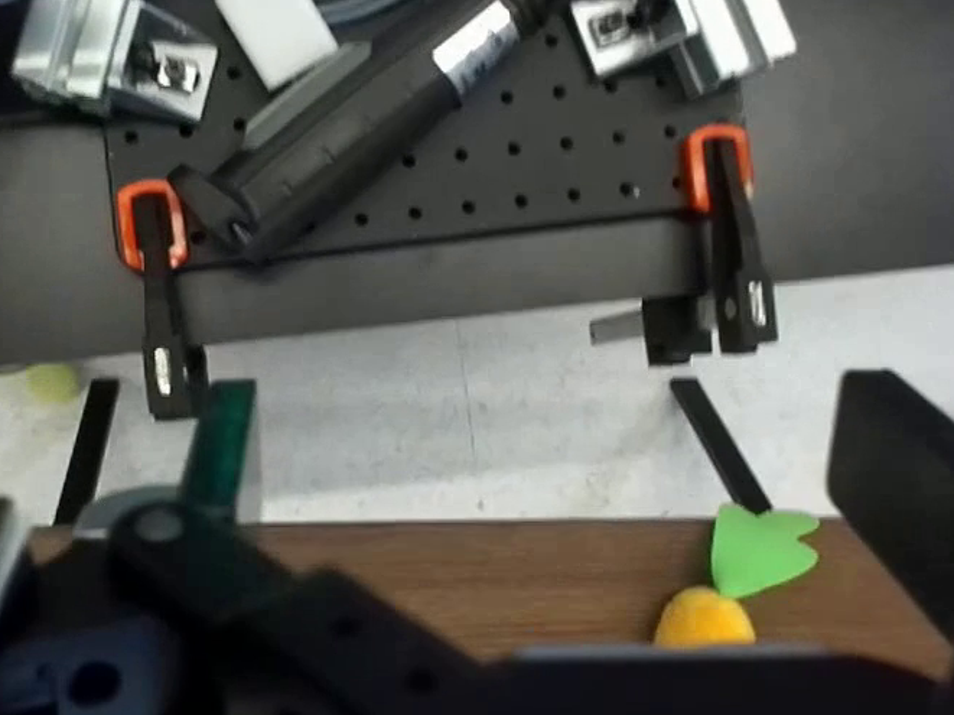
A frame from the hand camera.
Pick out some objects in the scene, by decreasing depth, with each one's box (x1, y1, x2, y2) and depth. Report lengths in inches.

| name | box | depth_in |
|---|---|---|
| orange black clamp | [681, 123, 778, 352] | 20.0 |
| black handheld tool | [590, 123, 779, 365] | 19.8 |
| orange black clamp | [115, 179, 208, 420] | 19.4 |

